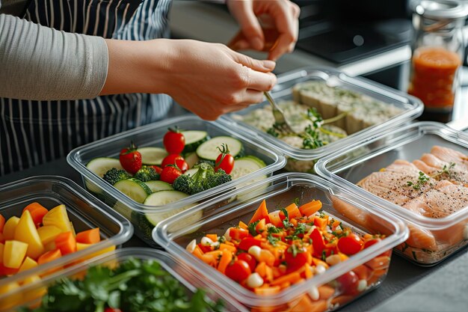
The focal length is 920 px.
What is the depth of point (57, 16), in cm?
99.8
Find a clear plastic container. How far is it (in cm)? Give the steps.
Location: (156, 141)
Edges: (83, 178), (282, 156)
Span in pixels = sqrt((282 - 83)**2 + (178 - 156)**2) = 200 px
Actual span ~ 22.0 cm
Distance from the camera = focal length * actual span / span in pixels = 920 * 22.0 / 200 = 101.2 cm
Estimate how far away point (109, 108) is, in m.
1.10
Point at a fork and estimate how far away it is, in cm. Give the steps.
Location: (279, 117)
Edges: (265, 91), (287, 134)
Span in pixels = sqrt((287 - 265)**2 + (134 - 91)**2) = 48 px
Actual span ~ 5.7 cm
Distance from the camera = focal length * actual span / span in pixels = 920 * 5.7 / 48 = 109.2 cm
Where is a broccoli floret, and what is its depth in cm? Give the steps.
Location: (201, 179)
Edges: (173, 186), (228, 174)
Span in pixels = sqrt((228 - 173)**2 + (186 - 174)**2) = 56 px
Actual span ~ 5.8 cm
Distance from the camera = focal length * actual span / span in pixels = 920 * 5.8 / 56 = 95.3 cm
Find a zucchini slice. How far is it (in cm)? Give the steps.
Location: (217, 142)
Edges: (196, 150), (242, 144)
Span in pixels = sqrt((242 - 196)**2 + (150 - 144)**2) = 46 px
Actual span ~ 5.2 cm
Distance from the camera = focal length * actual span / span in pixels = 920 * 5.2 / 46 = 104.0 cm
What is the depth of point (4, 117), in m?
1.07
